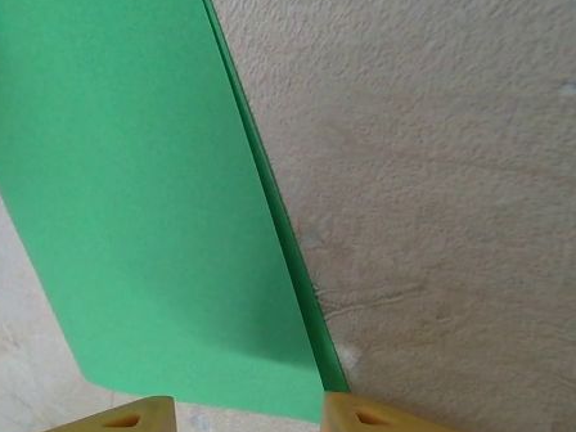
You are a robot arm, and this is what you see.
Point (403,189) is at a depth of 7.5cm.
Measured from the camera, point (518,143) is 6.4cm away.
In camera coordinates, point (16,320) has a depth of 18.0cm.
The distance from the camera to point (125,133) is 10.4cm.
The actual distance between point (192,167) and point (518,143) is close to 5.7cm.
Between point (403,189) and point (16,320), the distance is 16.4cm.
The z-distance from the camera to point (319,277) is 9.0cm.
